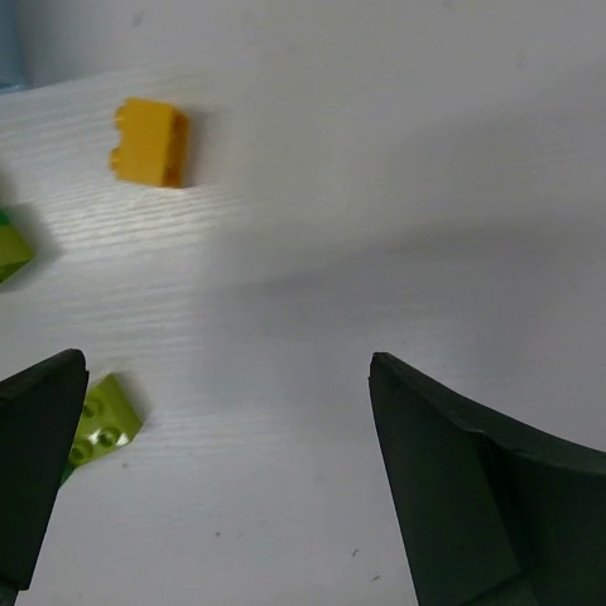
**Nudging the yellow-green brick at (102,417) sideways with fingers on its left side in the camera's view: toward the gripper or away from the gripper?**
Toward the gripper

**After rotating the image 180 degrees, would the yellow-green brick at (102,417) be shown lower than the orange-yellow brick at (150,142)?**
No

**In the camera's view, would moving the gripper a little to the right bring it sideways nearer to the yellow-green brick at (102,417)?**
No

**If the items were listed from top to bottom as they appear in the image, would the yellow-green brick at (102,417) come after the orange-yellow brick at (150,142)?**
Yes

